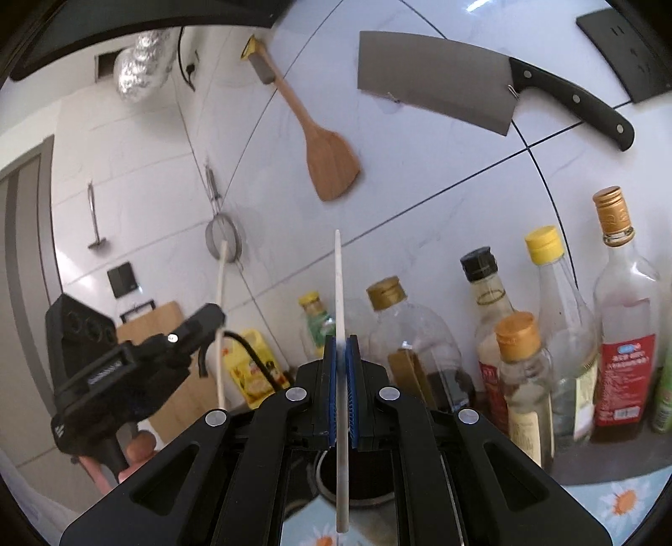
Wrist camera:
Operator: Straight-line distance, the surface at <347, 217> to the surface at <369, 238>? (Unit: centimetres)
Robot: 4.6 centimetres
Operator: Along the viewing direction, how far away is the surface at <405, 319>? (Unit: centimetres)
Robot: 23.6 centimetres
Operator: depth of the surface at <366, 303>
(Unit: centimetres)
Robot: 40.5 centimetres
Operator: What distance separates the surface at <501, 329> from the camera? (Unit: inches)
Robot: 6.2 inches
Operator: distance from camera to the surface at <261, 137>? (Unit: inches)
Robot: 17.2 inches
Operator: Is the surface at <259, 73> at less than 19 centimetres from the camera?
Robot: Nope
